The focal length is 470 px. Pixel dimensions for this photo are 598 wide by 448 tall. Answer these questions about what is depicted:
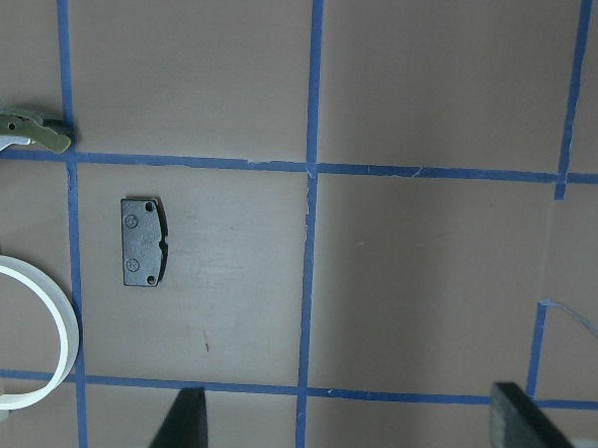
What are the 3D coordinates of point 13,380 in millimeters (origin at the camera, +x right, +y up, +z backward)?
(-304, -167, -503)

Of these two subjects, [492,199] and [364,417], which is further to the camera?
[364,417]

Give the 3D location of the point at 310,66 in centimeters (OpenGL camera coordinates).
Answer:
(1.1, 15.0, -44.7)

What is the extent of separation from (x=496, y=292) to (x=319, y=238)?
0.187 m

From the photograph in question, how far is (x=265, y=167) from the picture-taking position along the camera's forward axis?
18.20 inches

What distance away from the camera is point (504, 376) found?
1.582ft

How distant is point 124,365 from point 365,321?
257mm

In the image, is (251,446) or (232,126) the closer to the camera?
(232,126)

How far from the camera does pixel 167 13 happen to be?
1.462ft

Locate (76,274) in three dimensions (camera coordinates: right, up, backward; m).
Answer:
(-0.228, -0.052, -0.485)

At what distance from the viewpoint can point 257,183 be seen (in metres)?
0.465

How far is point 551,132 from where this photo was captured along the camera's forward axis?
44.7 cm

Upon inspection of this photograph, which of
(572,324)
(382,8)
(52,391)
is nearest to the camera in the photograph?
(382,8)

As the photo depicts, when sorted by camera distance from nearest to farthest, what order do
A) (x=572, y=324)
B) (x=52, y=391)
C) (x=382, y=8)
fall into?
(x=382, y=8) → (x=572, y=324) → (x=52, y=391)

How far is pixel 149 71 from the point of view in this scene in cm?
45.4

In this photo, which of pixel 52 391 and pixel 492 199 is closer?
pixel 492 199

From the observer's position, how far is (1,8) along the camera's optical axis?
45.1 cm

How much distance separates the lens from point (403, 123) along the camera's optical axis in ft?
1.480

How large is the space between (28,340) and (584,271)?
0.575 meters

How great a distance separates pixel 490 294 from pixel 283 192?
233mm

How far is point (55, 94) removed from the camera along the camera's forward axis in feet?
1.509

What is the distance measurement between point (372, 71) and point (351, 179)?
0.104 m

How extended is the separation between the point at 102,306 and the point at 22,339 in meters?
0.094
